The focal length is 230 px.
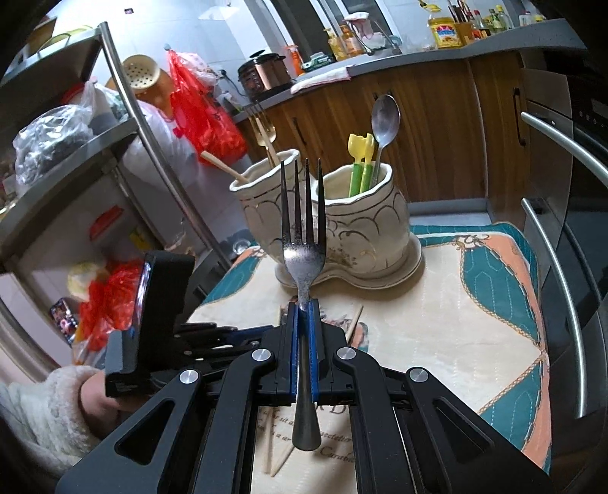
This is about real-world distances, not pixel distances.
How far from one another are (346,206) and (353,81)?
2.953 feet

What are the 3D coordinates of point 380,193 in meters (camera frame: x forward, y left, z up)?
(0.178, -0.061, 0.047)

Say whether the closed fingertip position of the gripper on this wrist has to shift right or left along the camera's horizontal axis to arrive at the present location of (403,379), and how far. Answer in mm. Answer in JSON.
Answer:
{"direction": "right", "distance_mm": 33}

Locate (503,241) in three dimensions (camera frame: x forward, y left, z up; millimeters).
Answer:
(208, -241, 13)

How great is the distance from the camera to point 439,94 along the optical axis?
2.160ft

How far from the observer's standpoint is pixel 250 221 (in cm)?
23.7

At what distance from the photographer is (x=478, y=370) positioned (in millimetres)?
131

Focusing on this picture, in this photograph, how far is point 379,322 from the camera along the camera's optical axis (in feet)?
0.70

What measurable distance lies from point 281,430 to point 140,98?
44.59 inches

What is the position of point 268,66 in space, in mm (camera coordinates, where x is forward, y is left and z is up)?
(944, 191, 979)

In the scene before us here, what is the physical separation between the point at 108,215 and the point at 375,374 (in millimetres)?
790

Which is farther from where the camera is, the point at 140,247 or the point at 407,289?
the point at 140,247

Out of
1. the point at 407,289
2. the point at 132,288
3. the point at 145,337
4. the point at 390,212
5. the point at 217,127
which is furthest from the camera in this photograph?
the point at 217,127

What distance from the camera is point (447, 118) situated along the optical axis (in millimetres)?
712

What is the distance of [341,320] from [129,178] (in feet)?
2.87

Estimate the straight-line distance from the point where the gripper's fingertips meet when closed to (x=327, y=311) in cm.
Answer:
12.9

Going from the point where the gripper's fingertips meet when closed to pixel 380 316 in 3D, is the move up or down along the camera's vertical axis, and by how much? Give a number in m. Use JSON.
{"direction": "down", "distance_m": 0.029}

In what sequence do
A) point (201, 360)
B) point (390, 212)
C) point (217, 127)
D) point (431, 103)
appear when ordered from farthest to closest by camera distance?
point (217, 127) > point (431, 103) > point (390, 212) > point (201, 360)

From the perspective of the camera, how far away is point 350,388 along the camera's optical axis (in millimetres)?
67

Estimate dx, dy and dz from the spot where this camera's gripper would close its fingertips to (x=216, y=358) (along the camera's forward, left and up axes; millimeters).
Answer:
(30, 69, -47)

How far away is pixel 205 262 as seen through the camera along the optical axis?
60.3cm

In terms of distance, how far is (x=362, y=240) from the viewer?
19.5 centimetres

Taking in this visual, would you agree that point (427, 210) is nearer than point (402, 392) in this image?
No

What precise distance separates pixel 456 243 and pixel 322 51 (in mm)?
1622

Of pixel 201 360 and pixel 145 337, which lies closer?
pixel 145 337

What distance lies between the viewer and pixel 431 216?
106.2cm

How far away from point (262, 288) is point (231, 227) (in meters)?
0.90
